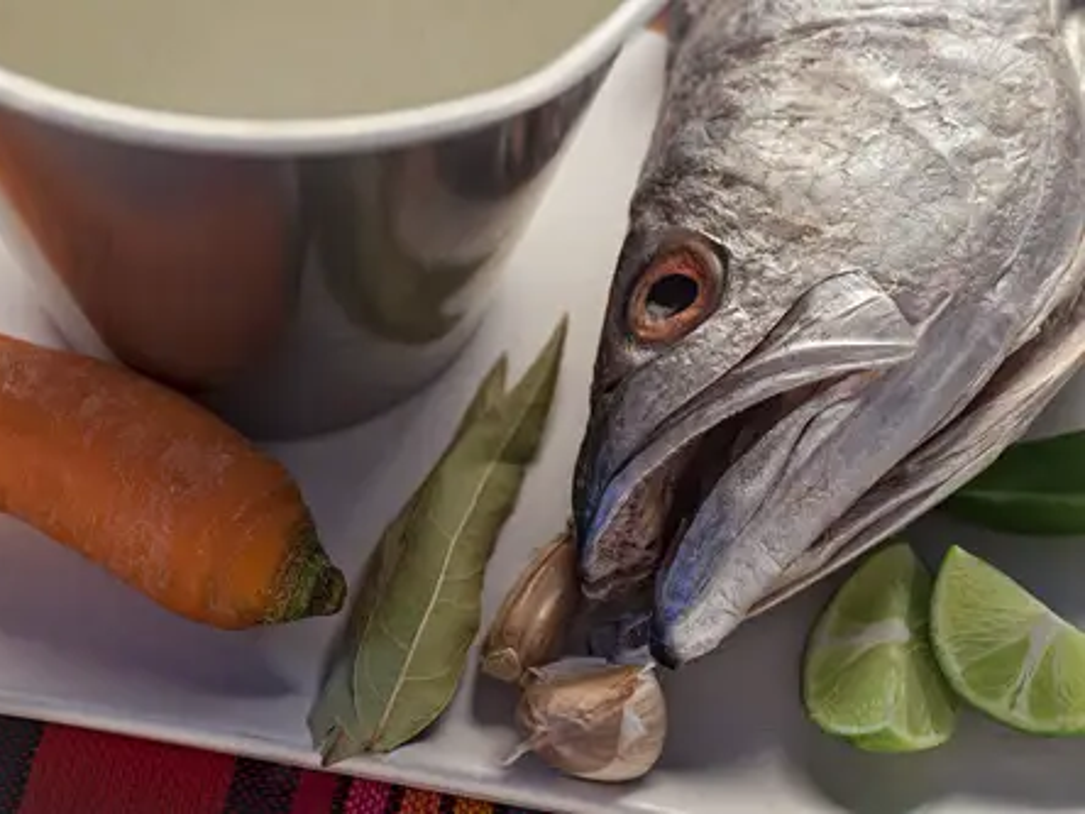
The physical width of the garlic clove near (595, 719) comes out to 2.2 cm.
A ruler laid along the lime wedge near (878, 661) would read about 3.8 cm.
The object referred to as the dried bay leaf near (433, 573) is roughly 9.3 cm long.
